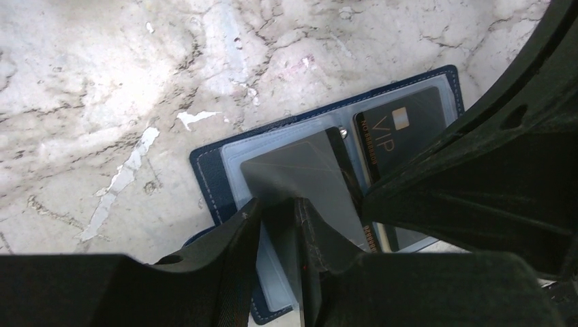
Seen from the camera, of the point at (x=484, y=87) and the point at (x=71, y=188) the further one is the point at (x=484, y=87).
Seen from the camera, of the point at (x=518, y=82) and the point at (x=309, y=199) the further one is the point at (x=309, y=199).
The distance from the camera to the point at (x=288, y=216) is 15.6 cm.
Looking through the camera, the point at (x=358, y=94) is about 16.6 cm away.
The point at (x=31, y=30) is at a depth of 12.4 cm.
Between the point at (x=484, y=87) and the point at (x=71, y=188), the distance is 23.9 cm.
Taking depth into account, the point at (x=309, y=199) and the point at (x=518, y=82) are 10.0 cm apart.
